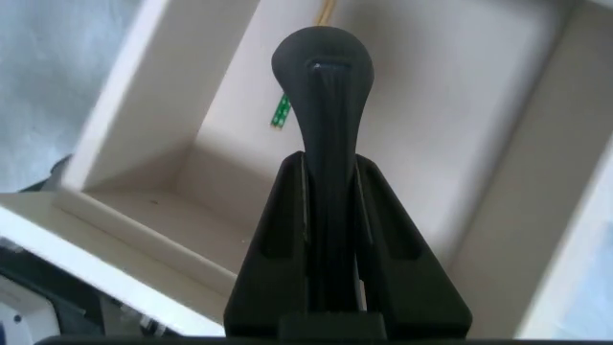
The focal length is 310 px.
The camera sees point (207, 53) at a depth of 32.3 cm.
Taking depth into account, point (178, 83) and point (458, 68) are 30.3 cm apart.
Point (463, 255) has a depth from the camera of 33.9 cm.
The distance between the lens and point (168, 221) is 28.1 cm.
Seen from the camera, point (227, 53) lies at a depth of 36.0 cm.
Point (458, 68) appears at a camera distance of 35.3 cm.
